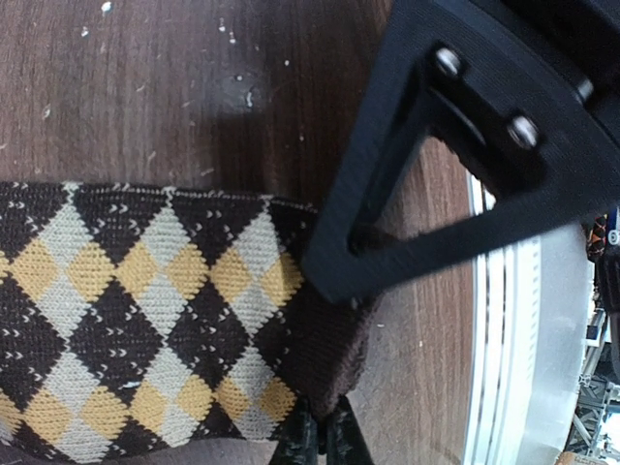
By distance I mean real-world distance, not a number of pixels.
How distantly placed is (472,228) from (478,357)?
0.173m

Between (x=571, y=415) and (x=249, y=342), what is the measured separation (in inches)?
31.87

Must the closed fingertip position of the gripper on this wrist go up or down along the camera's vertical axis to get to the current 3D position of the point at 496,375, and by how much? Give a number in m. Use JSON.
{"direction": "down", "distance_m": 0.051}

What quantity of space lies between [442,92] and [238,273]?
73 mm

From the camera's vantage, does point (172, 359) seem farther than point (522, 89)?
Yes

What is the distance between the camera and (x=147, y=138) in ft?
0.274

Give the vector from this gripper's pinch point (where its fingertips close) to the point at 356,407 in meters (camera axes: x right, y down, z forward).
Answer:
(0.016, 0.020, 0.038)

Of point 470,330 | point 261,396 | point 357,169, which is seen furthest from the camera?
point 470,330

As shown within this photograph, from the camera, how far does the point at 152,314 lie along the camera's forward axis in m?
0.080

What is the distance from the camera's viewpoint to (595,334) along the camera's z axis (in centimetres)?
48.0

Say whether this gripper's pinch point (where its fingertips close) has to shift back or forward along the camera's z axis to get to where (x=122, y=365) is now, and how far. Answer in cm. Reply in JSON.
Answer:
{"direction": "back", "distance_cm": 2.0}

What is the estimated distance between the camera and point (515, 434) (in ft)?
0.859

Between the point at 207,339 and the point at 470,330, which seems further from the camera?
the point at 470,330

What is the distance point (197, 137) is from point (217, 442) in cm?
10.2

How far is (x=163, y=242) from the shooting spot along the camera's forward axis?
82mm

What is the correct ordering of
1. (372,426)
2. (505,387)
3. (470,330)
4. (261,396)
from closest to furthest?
(261,396) < (372,426) < (470,330) < (505,387)

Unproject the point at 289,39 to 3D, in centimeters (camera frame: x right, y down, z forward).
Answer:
(-1.1, -7.9, 11.0)

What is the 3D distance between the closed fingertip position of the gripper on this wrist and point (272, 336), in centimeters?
2.9

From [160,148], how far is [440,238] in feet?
0.262

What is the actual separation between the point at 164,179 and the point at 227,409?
0.072 m

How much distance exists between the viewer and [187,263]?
86 mm

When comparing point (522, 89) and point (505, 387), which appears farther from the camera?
point (505, 387)

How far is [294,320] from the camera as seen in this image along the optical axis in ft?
0.323

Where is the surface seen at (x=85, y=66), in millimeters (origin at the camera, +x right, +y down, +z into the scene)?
(-69, -52, 70)

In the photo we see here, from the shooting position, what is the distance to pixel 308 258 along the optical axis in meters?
0.086

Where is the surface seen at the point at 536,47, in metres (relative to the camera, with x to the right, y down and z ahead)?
(0.042, -0.038, 0.046)

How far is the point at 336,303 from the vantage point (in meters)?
0.092
